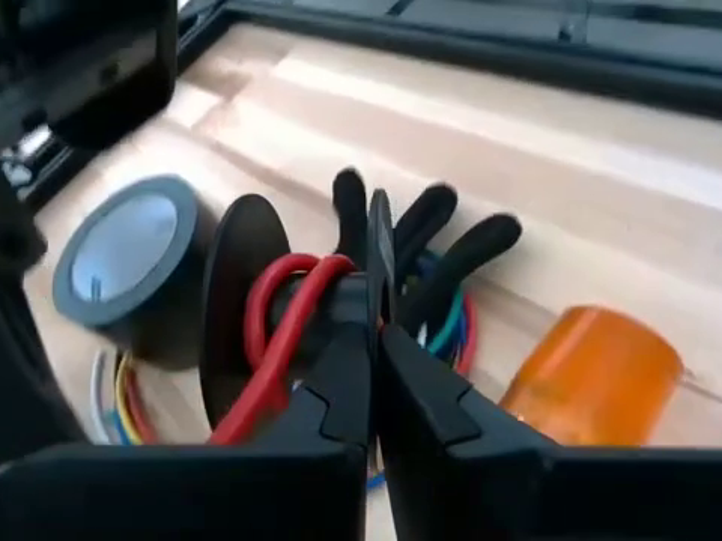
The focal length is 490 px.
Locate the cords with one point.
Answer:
(295, 323)

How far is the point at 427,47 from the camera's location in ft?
1.245

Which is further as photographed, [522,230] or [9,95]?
[522,230]

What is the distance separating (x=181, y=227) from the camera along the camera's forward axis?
26.7 centimetres

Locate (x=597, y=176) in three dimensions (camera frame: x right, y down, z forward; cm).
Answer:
(13.1, -5.2, 28.0)

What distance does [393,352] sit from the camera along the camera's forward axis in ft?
0.290

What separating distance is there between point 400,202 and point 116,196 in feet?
0.613

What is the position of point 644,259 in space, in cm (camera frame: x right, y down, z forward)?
(13.7, -0.6, 24.6)

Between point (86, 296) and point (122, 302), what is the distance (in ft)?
0.106

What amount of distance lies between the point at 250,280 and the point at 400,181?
0.726 ft

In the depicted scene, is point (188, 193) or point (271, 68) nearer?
point (188, 193)

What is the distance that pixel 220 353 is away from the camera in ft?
0.357

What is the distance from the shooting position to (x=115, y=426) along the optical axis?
11.70 inches

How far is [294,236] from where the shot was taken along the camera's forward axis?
13.15 inches

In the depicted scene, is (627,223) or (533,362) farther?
(627,223)

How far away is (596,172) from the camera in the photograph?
28.1 centimetres

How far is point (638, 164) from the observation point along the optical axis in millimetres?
275

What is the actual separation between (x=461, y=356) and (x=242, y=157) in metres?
0.260
